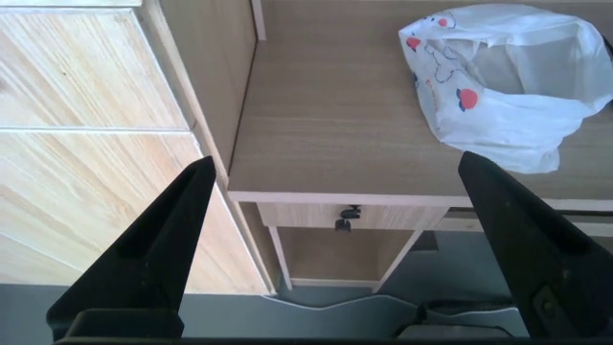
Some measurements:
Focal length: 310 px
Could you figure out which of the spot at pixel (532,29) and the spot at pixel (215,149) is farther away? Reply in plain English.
The spot at pixel (532,29) is more distant.

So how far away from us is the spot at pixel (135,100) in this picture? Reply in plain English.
Its depth is about 290 mm.

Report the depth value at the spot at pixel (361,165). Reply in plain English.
430 mm.

